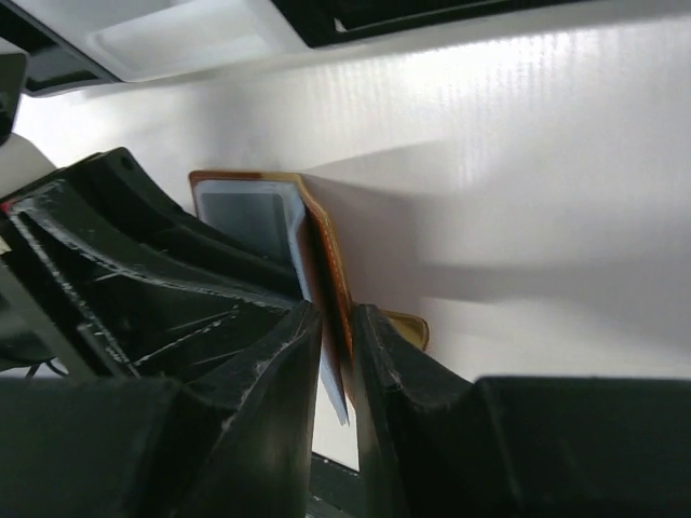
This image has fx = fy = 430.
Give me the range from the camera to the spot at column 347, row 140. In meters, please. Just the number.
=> 0.185
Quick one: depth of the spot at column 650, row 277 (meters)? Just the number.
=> 0.135
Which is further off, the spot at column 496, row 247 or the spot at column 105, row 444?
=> spot at column 496, row 247
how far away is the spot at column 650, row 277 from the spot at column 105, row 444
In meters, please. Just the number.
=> 0.157
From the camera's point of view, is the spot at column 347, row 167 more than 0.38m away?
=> no
